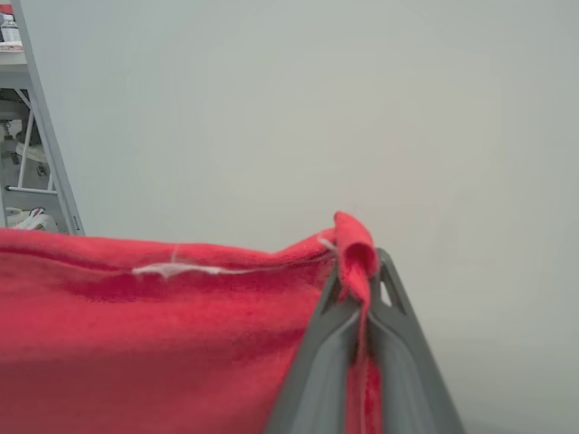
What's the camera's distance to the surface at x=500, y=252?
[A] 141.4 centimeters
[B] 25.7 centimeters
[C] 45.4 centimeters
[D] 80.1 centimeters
C
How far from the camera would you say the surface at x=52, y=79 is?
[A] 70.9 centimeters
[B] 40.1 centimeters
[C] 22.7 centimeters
A
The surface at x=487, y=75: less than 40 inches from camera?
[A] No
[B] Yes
B
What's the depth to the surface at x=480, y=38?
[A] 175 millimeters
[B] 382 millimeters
B
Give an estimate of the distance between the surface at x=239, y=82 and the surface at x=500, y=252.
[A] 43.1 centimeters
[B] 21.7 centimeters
A
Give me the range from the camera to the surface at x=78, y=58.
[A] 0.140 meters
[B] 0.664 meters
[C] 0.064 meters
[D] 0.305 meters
B
